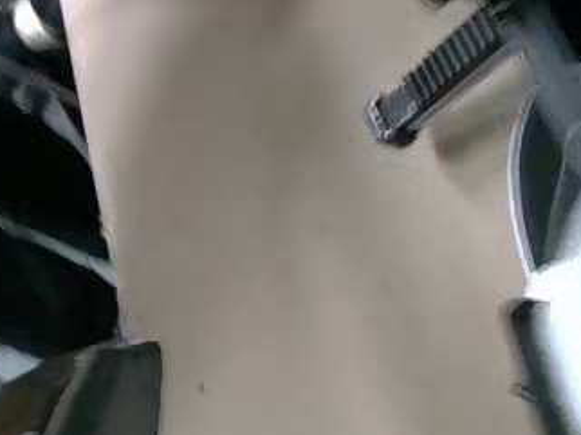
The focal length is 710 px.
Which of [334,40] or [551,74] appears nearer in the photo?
[551,74]

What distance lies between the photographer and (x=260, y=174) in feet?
0.728

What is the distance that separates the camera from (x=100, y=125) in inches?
11.24

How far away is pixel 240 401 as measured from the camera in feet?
0.655

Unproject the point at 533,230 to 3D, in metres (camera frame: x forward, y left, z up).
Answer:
(0.125, -0.043, -0.002)

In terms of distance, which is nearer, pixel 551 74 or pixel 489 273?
pixel 551 74

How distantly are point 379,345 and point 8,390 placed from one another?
11.6 centimetres

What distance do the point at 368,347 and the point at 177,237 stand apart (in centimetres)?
8.6

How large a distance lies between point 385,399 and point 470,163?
0.207 ft

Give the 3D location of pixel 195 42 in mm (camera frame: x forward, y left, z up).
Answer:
(261, 34, 62)

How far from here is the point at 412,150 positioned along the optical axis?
0.624 ft

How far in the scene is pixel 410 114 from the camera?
0.505ft

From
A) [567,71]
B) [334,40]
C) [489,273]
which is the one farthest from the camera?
[334,40]

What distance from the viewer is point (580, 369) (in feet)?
0.307

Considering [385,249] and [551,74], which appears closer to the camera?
[551,74]

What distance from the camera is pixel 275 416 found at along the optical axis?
19.1cm

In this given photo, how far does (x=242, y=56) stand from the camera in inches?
9.58

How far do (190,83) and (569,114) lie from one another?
0.169 metres

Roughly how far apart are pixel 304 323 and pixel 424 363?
3.9cm

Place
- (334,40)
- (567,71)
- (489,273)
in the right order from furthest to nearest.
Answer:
(334,40) → (489,273) → (567,71)

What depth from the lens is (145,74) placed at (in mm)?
275

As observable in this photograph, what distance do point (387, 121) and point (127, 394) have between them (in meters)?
0.097

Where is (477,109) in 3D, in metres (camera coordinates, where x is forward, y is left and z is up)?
(0.181, -0.048, 0.027)
